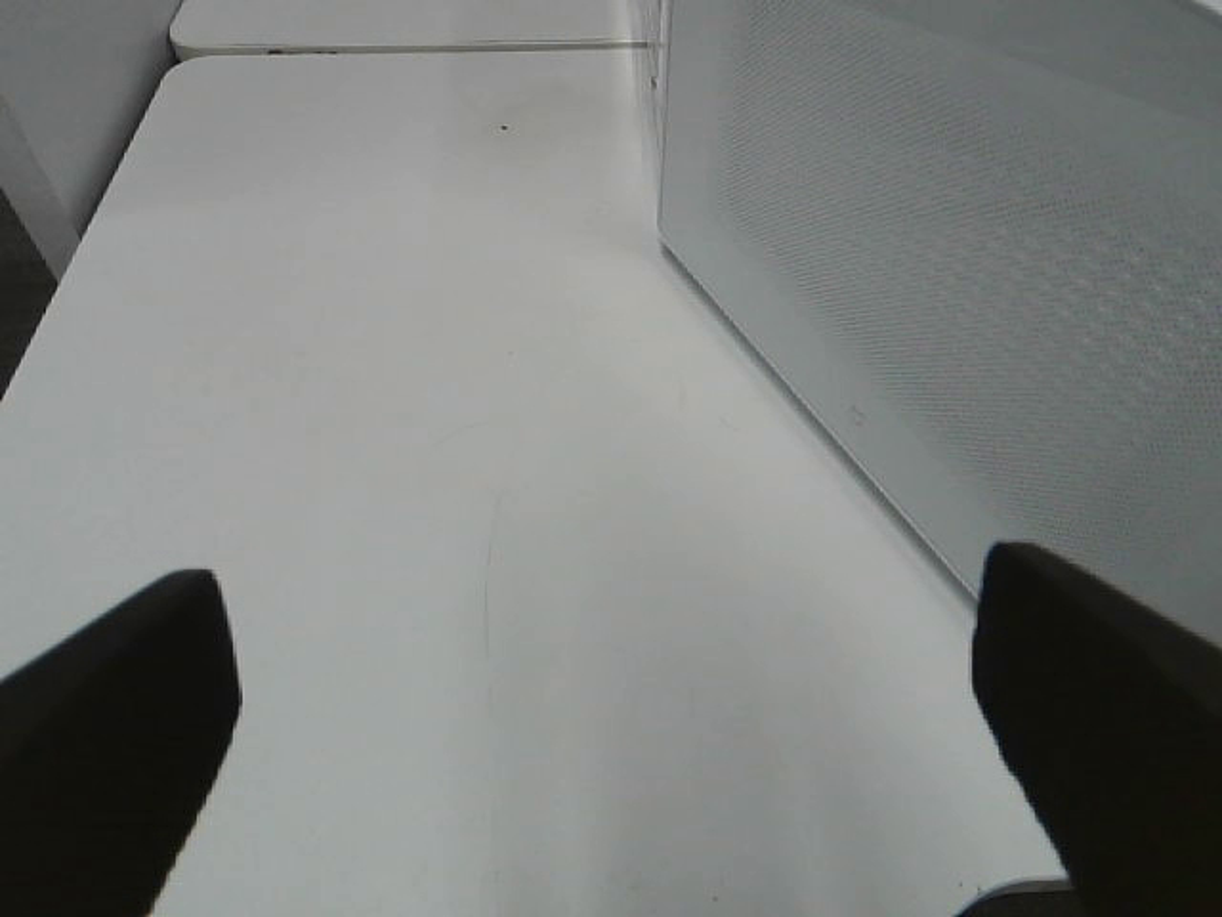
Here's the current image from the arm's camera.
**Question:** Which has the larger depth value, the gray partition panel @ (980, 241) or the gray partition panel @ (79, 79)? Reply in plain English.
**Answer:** The gray partition panel @ (79, 79) is farther.

